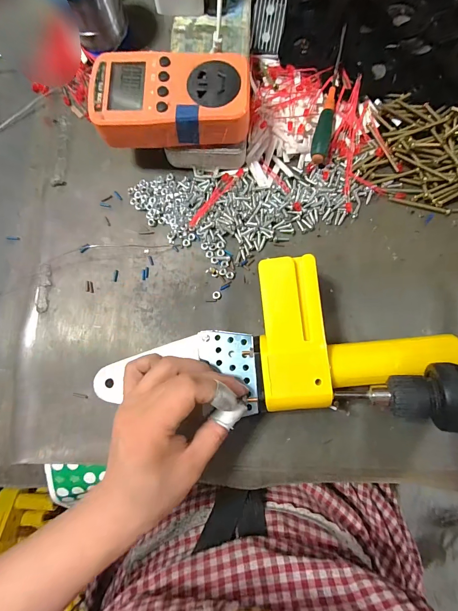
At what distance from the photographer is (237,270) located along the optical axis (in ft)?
0.919

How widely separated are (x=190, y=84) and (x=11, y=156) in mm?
199

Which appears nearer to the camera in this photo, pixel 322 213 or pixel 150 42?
pixel 322 213

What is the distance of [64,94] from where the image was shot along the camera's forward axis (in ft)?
1.025

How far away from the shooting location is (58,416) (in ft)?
0.854

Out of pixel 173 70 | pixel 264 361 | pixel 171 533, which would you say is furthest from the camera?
pixel 171 533

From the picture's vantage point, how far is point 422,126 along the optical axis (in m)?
0.294

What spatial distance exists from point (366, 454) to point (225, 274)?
0.645 feet

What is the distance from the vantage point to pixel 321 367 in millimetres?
215

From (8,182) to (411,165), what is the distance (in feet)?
1.295

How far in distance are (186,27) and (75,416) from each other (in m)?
0.368

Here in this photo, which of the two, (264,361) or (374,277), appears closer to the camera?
(264,361)

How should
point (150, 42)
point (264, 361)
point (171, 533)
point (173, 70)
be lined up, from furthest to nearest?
point (150, 42), point (171, 533), point (173, 70), point (264, 361)

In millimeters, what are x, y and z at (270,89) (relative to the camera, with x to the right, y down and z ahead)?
(40, -208, 292)

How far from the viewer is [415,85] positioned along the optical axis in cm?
31.0

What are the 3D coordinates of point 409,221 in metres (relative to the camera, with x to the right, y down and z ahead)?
(0.173, -0.080, 0.291)

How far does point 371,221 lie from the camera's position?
290 mm

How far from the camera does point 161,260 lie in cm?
28.6

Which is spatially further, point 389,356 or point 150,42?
point 150,42

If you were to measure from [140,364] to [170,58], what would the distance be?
24.4cm

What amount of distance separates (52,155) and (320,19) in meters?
0.305

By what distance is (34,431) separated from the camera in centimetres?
25.5

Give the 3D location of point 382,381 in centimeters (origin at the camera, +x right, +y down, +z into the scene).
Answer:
(10.8, 5.3, 21.3)
